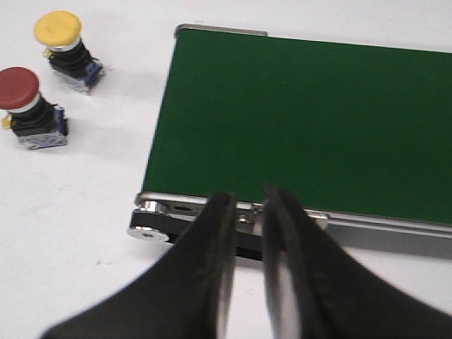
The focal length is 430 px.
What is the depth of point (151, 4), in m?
0.473
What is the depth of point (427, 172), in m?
0.305
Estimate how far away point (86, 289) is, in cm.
32.3
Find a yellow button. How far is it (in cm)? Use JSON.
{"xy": [58, 28], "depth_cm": 35.5}
